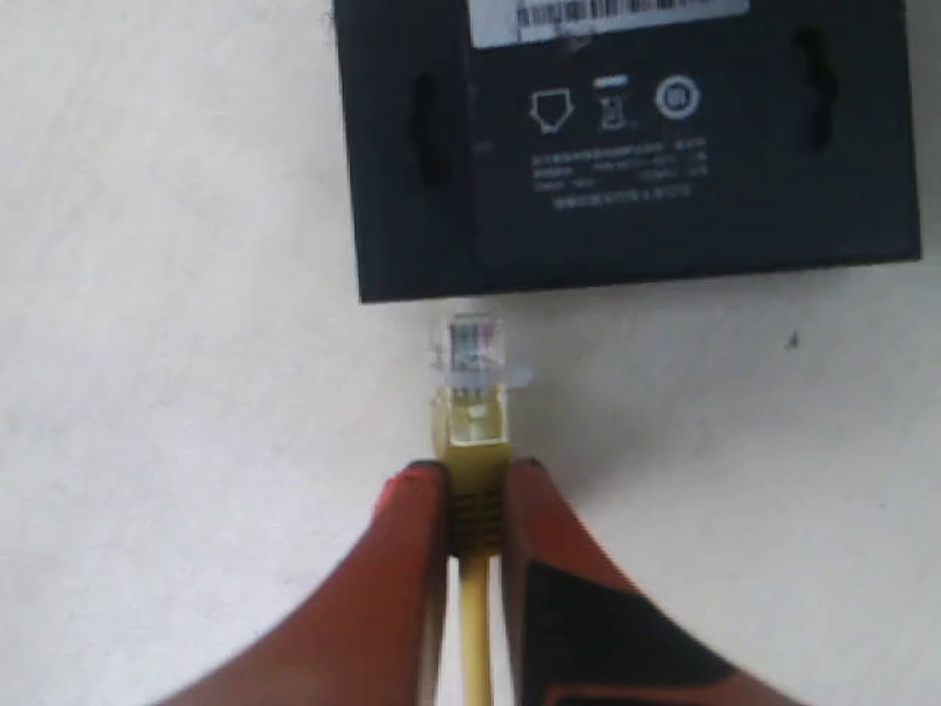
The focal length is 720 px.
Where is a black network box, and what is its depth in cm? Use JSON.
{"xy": [540, 143], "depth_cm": 9.9}
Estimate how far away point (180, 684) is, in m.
0.140
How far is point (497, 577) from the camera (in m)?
0.127
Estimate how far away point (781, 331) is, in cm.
12.4
